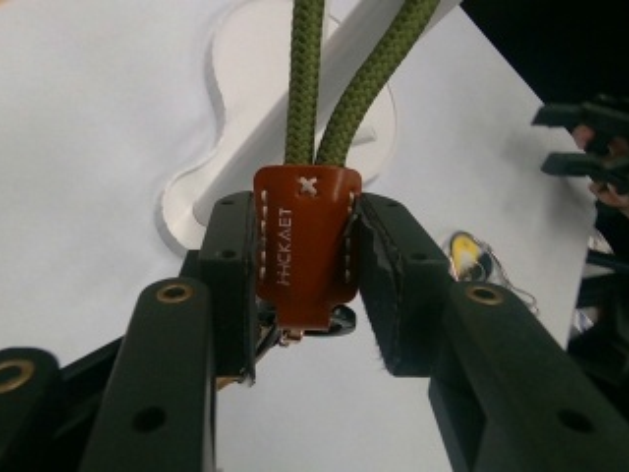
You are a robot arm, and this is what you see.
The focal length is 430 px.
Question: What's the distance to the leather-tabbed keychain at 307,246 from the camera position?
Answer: 9.5 cm or so.

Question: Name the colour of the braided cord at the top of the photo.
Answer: The braided cord is olive green.

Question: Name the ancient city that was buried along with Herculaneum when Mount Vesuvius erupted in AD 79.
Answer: The city was Pompeii.

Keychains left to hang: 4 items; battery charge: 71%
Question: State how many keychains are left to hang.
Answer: 4 items

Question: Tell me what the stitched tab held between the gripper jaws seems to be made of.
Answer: The stitched tab seems to be made of leather.

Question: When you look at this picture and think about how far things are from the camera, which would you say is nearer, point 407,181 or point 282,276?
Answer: Point 282,276 is in front.

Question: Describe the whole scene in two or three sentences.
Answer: A dark gripper holds a reddish-brown stitched tab with a green braided cord coming out of its top. Behind it is a white surface with a white stand on it, and a small yellow and dark object with thin wires or strings lies to the right. Another dark gripper-like device is partly visible at the right edge.

